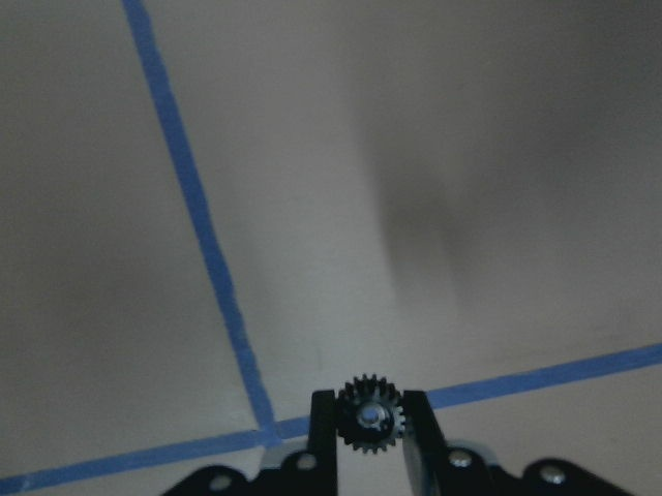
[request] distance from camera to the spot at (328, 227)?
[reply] Measured from the camera, the spot at (328, 227) is 216 mm away.
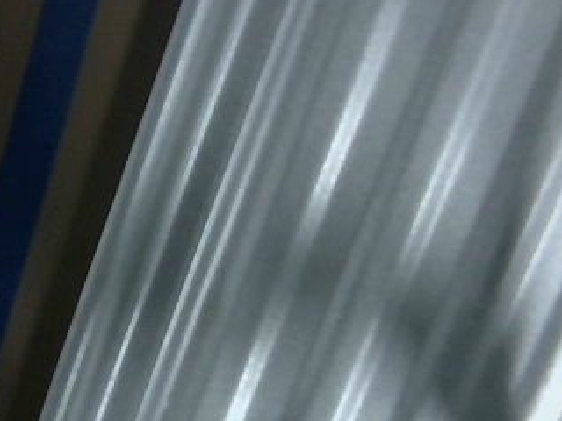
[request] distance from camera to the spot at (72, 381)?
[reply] Measured from the camera, the spot at (72, 381) is 157 mm away.
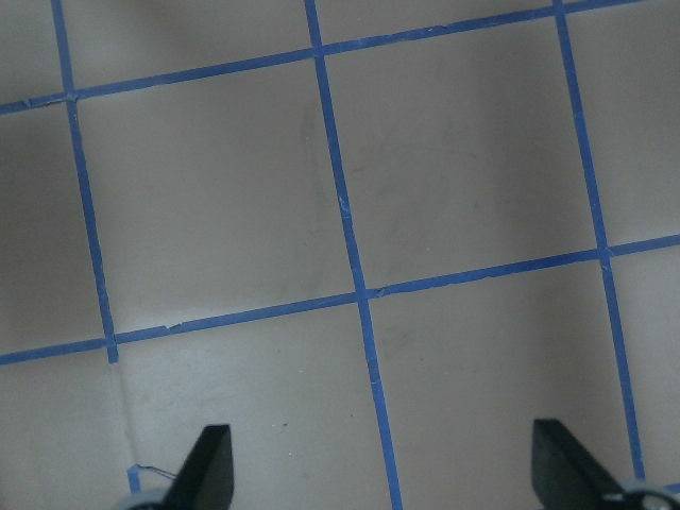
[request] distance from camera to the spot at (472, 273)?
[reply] Measured from the camera, the spot at (472, 273) is 479 mm away.
